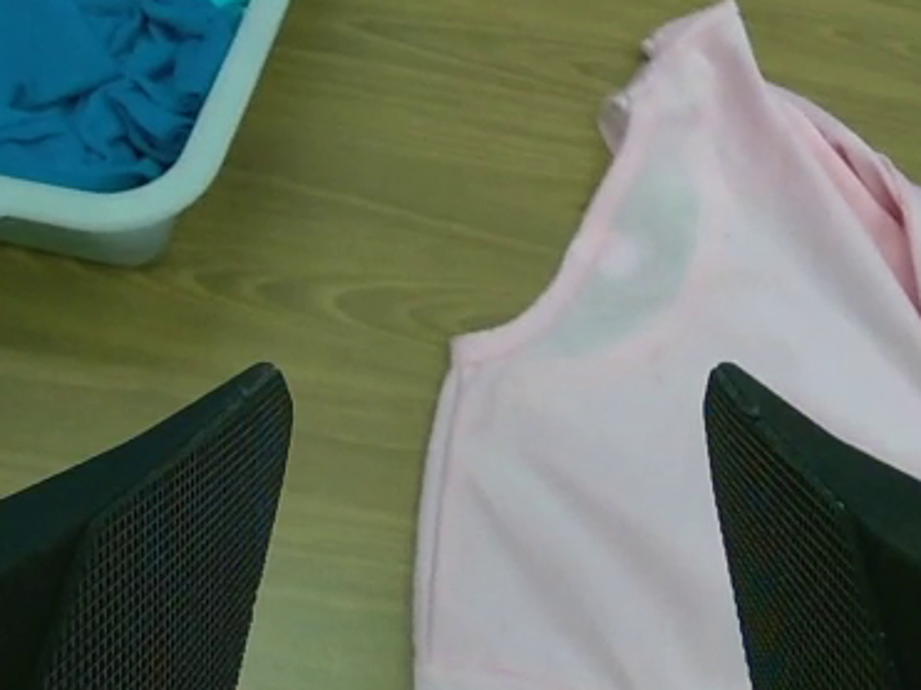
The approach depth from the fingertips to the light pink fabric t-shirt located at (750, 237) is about 10.0 inches.
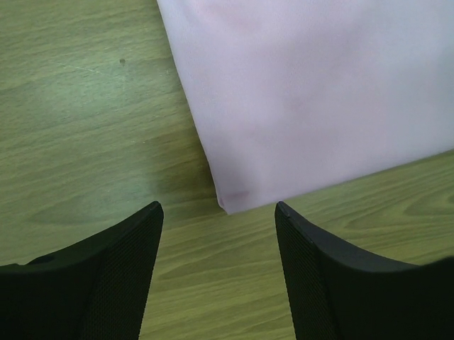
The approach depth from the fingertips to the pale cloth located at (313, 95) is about 2.3 inches.
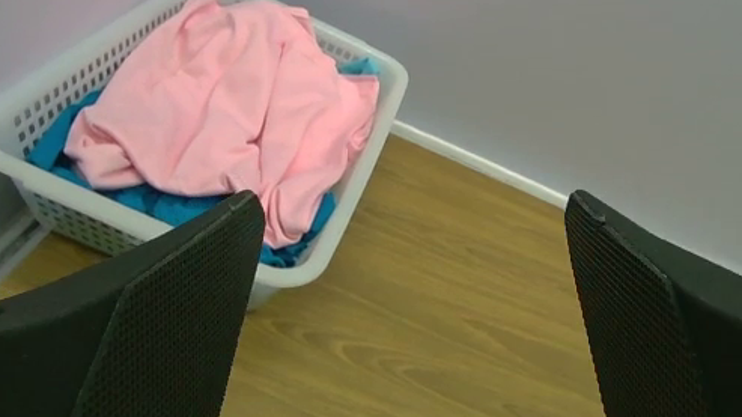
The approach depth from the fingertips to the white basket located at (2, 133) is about 7.2 inches.
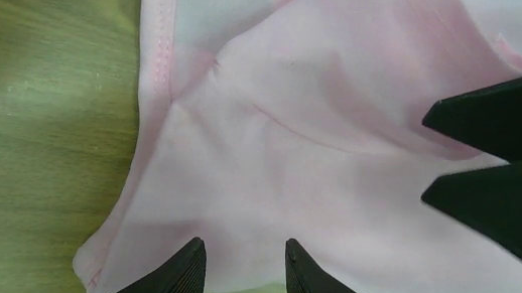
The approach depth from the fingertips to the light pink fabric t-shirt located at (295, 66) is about 3.1 inches.
